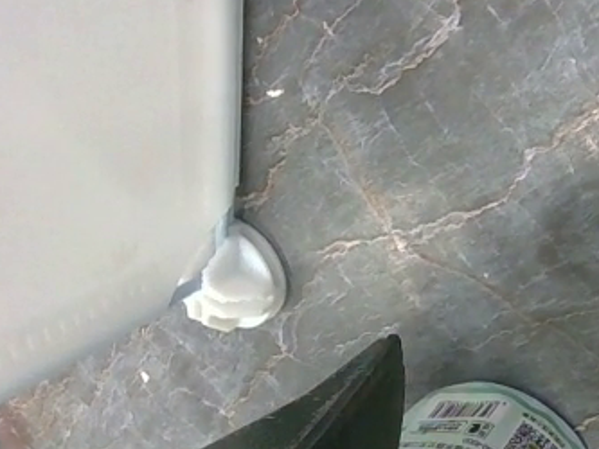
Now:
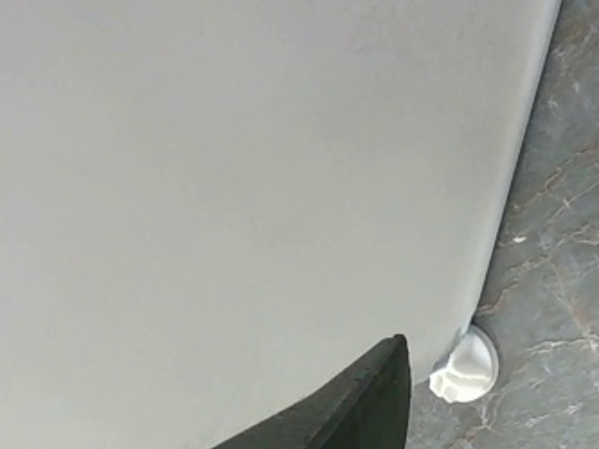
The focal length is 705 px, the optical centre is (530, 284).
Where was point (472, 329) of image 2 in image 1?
[235, 230]
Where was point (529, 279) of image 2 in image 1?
[300, 152]
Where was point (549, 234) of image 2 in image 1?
[313, 81]
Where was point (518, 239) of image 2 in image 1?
[274, 93]
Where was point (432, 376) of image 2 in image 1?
[187, 301]
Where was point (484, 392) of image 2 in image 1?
[272, 313]
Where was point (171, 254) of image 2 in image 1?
out of view
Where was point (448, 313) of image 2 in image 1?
[175, 216]
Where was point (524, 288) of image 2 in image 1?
[295, 166]
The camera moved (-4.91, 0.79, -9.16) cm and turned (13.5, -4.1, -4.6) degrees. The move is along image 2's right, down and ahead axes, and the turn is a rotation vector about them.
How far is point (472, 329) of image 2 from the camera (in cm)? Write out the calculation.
Match in image 1: (235, 230)
Lens distortion: small
With the camera's turn undone = (235, 230) rotated by (-13.5, 4.1, 4.6) degrees = (290, 375)
Shift in x = 290 − 472 = -182 px
Pixels from centre = 290 − 530 = -240 px
Depth = (focal length × move right − pixels from centre × move ahead) ÷ shift = (705 × (-4.91) − (-240) × (-9.16)) ÷ (-182) = (-3461.55 − 2198.4) ÷ (-182) = -5659.95 ÷ (-182) = 31.1 cm
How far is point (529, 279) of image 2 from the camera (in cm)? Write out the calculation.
Match in image 1: (300, 152)
Lens distortion: small
With the camera's turn undone = (300, 152) rotated by (-13.5, 4.1, 4.6) degrees = (363, 305)
Shift in x = 363 − 529 = -166 px
Pixels from centre = 363 − 530 = -167 px
Depth = (focal length × move right − pixels from centre × move ahead) ÷ shift = (705 × (-4.91) − (-167) × (-9.16)) ÷ (-166) = (-3461.55 − 1529.72) ÷ (-166) = -4991.27 ÷ (-166) = 30.1 cm
